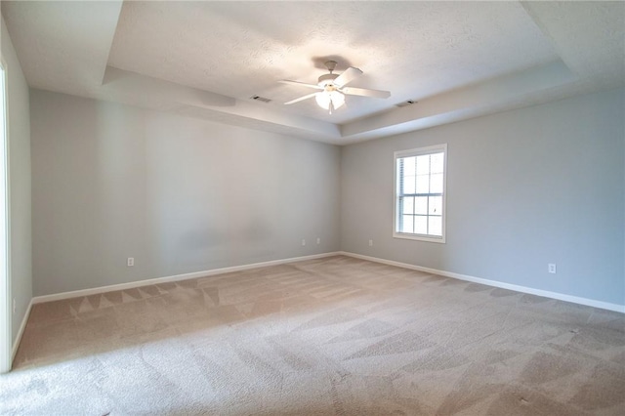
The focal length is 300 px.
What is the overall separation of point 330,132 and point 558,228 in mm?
3905

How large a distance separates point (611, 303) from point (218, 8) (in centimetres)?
518

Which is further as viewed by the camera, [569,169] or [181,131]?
[181,131]

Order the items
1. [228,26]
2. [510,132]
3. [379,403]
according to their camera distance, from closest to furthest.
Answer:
1. [379,403]
2. [228,26]
3. [510,132]

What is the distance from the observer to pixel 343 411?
177cm

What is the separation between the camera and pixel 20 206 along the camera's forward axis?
2.78 meters

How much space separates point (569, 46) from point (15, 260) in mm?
5136

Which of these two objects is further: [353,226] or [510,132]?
[353,226]

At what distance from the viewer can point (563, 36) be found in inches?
95.3

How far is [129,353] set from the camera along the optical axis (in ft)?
8.01

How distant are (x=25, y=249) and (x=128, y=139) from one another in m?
1.82

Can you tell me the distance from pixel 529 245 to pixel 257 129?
4.66 m

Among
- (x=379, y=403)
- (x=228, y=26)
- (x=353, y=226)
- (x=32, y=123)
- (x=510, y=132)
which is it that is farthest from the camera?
(x=353, y=226)

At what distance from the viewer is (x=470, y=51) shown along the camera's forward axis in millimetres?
3070

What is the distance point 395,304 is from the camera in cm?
365

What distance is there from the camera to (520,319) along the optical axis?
3.17 m

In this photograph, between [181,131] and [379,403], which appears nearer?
[379,403]

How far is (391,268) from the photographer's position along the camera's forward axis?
5.57 meters

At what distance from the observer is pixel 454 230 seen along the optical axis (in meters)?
4.93

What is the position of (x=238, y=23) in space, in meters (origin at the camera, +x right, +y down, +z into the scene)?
(-0.65, -1.63, 2.62)

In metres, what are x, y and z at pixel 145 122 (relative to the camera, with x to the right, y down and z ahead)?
(-2.42, -1.24, 4.31)

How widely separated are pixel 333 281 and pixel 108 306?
2961 millimetres

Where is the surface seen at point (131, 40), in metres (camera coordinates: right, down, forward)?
(-1.76, -1.63, 2.89)
